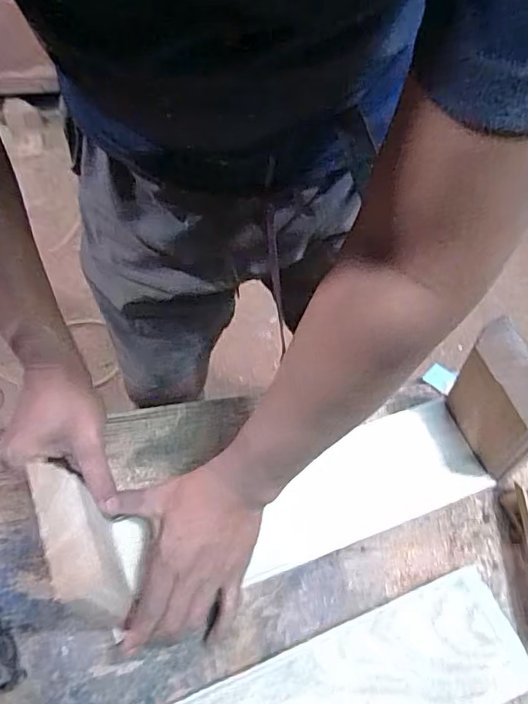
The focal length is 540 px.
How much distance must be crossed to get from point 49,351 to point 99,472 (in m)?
0.105

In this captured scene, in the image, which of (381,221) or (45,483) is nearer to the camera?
(381,221)

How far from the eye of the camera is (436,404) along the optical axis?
1.812 ft

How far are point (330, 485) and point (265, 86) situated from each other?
35.2 centimetres

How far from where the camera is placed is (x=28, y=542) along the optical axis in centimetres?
50.9

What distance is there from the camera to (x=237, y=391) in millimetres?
1376

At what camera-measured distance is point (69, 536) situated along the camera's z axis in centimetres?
36.9

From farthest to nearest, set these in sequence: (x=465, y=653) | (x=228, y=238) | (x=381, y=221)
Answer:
(x=228, y=238) → (x=465, y=653) → (x=381, y=221)

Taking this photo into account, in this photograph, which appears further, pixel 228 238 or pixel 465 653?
pixel 228 238

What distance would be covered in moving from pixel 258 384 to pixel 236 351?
0.101 meters

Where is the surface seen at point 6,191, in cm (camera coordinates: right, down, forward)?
(-18.9, -11.5, 43.3)

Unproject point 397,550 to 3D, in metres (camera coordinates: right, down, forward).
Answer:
(0.129, 0.192, 0.491)

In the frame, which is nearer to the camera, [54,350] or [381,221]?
[381,221]

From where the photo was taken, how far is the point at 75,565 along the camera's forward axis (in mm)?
356

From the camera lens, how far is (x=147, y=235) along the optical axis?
0.572 m

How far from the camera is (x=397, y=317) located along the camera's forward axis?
291 mm

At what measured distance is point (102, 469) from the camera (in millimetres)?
449

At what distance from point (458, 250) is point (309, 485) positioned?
33.9 cm

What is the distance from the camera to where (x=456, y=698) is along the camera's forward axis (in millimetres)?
387

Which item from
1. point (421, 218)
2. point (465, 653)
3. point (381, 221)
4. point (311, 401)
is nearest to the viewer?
point (421, 218)

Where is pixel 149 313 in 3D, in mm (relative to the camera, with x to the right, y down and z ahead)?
(-137, -42, 676)

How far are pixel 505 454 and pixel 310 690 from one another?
10.35 inches

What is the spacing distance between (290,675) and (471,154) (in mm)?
392
